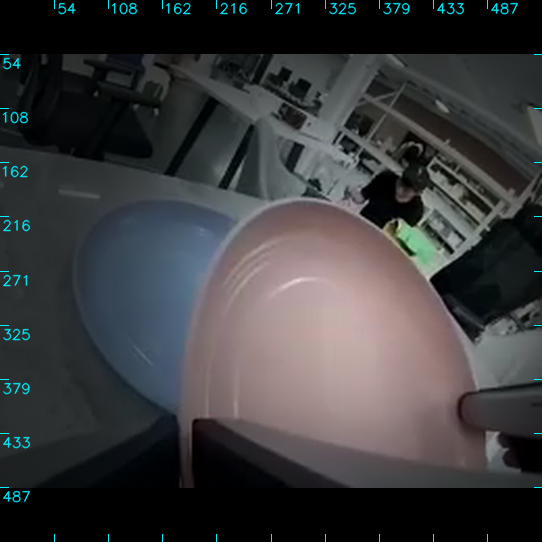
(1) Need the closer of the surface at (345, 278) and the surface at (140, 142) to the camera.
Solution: The surface at (345, 278)
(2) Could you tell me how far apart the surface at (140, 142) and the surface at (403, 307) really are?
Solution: 51.2 inches
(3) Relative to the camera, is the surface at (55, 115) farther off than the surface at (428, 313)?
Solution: Yes
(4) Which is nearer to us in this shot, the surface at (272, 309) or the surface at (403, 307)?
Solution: The surface at (272, 309)
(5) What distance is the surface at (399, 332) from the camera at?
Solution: 8.6 inches
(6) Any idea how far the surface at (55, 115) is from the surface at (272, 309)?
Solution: 50.7 inches
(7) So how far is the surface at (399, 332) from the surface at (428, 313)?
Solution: 1.0 inches
